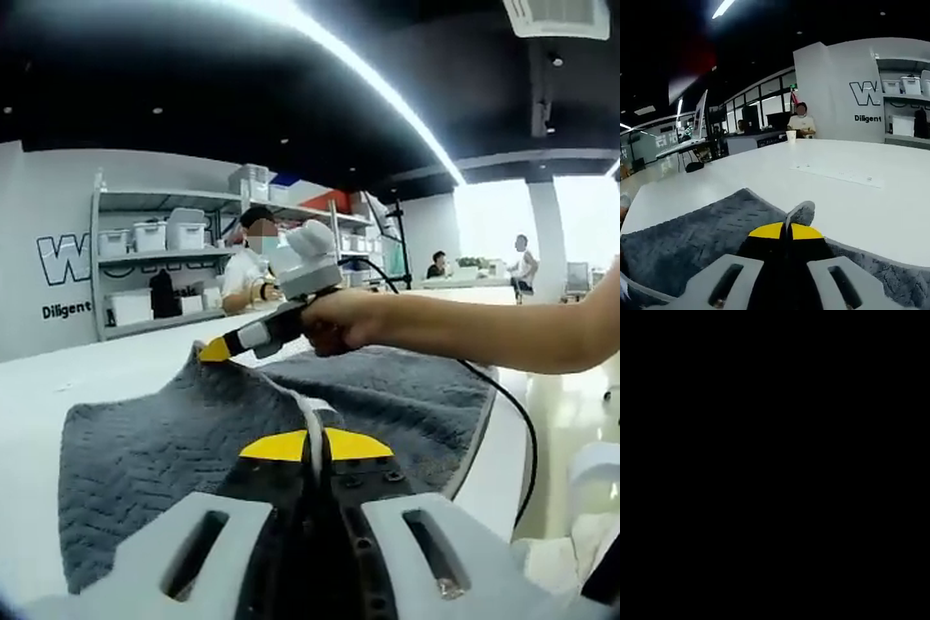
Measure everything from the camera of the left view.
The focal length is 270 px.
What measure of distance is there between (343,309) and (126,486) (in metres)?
0.243

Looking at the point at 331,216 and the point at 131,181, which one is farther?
the point at 331,216

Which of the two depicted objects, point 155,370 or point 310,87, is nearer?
point 155,370

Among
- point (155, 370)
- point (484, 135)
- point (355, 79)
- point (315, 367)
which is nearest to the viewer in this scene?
point (315, 367)

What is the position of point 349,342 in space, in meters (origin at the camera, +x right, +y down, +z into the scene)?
(0.040, 0.032, 0.272)

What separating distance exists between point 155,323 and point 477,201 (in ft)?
18.857

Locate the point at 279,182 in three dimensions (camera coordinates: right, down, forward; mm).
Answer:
(-459, -1910, 3794)

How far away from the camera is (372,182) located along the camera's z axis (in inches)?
185.34

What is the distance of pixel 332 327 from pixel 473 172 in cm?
571.9

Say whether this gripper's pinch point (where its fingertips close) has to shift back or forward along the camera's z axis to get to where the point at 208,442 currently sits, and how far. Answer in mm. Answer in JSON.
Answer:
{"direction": "forward", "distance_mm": 75}

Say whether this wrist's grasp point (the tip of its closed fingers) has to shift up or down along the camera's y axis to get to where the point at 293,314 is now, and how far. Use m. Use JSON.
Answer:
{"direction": "up", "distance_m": 0.046}

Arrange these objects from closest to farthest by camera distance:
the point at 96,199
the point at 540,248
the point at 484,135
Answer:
1. the point at 96,199
2. the point at 484,135
3. the point at 540,248

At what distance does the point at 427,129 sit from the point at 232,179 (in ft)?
8.026

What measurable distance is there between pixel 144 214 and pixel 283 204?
160.2 cm

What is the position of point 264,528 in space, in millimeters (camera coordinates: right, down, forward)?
(-11, 52, 49)

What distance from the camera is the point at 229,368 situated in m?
0.283

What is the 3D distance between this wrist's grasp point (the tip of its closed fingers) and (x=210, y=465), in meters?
0.107

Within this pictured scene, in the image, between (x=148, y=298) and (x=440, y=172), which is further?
(x=440, y=172)

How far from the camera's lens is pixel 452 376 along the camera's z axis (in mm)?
292

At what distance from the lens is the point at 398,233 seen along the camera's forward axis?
214.7cm

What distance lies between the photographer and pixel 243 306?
1.512 metres

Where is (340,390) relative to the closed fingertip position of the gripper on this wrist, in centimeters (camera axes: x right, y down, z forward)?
(3.4, 3.6, 15.8)

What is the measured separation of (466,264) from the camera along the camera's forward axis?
3.375 m

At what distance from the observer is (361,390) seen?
27.3cm

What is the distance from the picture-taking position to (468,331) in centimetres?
20.8

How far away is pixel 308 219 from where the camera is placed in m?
3.727

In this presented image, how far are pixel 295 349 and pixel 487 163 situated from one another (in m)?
5.371
